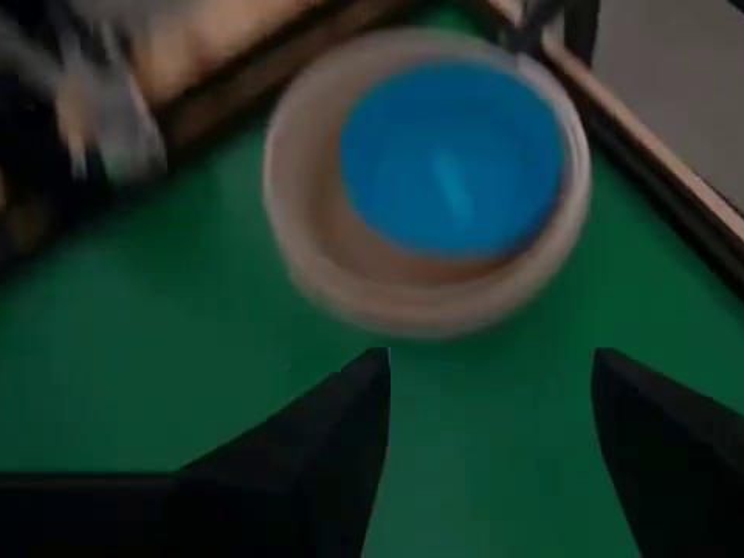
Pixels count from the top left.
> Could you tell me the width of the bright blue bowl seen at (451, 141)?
127 mm
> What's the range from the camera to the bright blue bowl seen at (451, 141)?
308 mm
